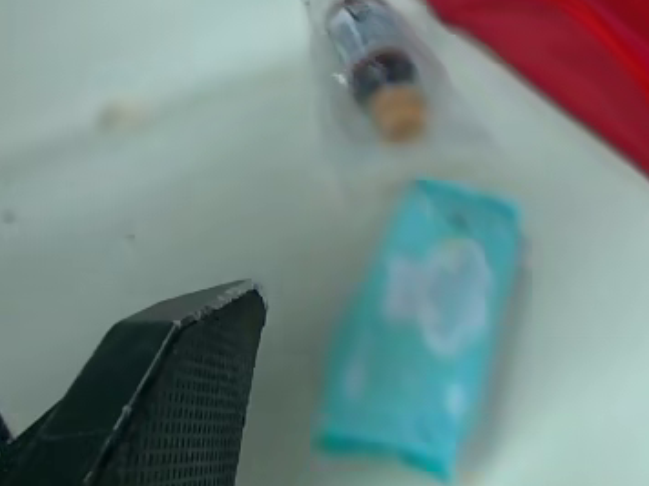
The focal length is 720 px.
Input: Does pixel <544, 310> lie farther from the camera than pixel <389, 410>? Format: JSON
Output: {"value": true}
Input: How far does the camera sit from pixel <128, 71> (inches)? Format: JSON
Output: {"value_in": 11.7}
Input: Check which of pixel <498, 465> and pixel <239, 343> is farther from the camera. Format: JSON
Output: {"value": "pixel <498, 465>"}
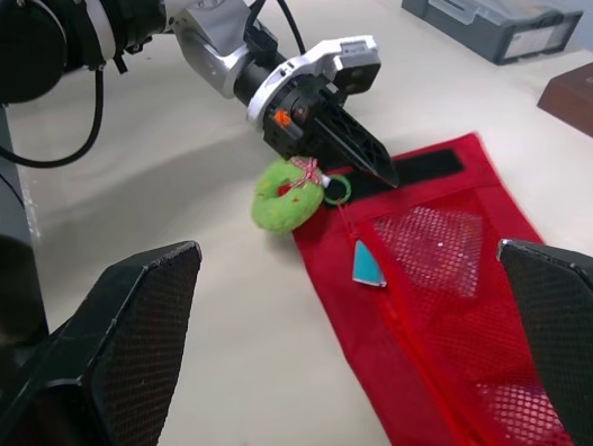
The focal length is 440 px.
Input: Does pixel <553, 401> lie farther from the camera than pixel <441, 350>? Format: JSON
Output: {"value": false}
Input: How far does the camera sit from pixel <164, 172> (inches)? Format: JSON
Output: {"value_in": 15.6}
